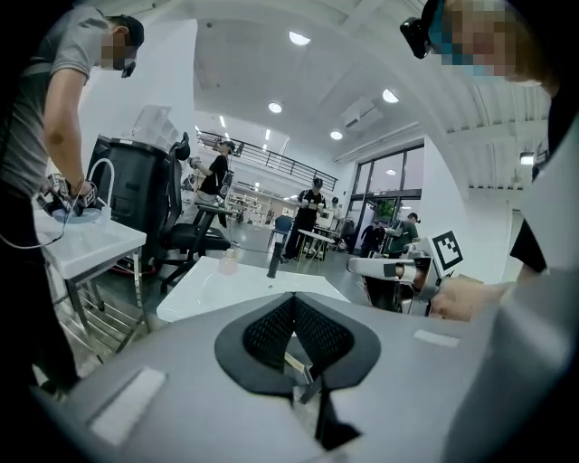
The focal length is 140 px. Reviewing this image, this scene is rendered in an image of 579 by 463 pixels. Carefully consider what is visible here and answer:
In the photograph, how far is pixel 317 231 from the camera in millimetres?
3247

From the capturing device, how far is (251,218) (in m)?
5.60

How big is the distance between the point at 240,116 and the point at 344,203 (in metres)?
6.10

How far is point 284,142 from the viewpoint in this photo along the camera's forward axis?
5.82 meters

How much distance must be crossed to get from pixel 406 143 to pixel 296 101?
4.19m

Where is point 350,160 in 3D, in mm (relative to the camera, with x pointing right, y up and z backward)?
(2853, 3299, -5879)

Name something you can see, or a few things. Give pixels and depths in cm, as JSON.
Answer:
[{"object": "bottle", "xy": [228, 263], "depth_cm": 54.6}, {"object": "counter", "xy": [209, 292], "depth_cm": 39.7}]

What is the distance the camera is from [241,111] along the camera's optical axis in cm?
454.2

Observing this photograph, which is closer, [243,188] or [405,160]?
[405,160]

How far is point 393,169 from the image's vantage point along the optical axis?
4.13m

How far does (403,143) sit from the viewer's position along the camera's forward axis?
3371mm

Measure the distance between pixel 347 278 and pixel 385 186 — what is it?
4.08 meters

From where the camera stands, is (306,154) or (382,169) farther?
(306,154)

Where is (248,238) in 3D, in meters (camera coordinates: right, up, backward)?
(-1.069, -0.238, -3.295)

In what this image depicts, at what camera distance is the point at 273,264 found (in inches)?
24.90

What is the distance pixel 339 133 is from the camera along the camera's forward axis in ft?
15.59

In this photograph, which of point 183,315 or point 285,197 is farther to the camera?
point 285,197

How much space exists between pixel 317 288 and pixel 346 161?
22.990 feet
